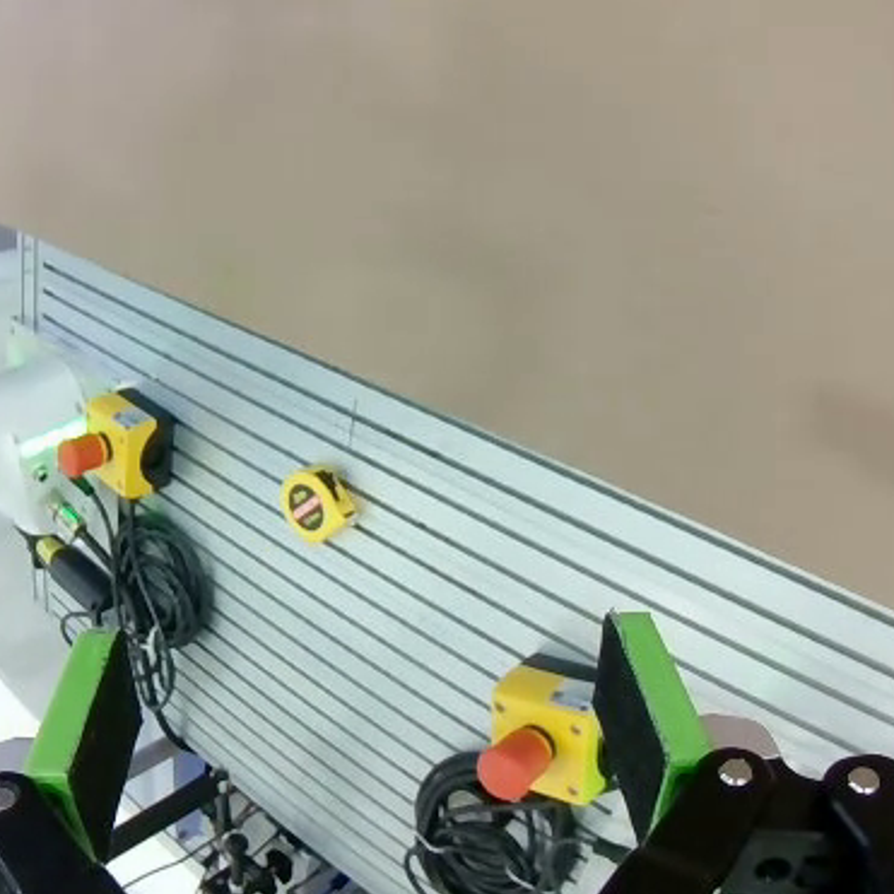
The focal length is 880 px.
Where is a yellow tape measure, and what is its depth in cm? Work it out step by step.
Position in the image: (316, 500)
Edges: (296, 470), (339, 534)
Apparent size = √((339 - 296)² + (534 - 470)²) = 77 px
Real size ≈ 6.1 cm
Distance from the camera = focal length × real size / apparent size = 880 × 6.1 / 77 = 69.7 cm
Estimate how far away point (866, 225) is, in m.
0.28
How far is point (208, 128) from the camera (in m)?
0.50
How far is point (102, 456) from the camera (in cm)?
79.8
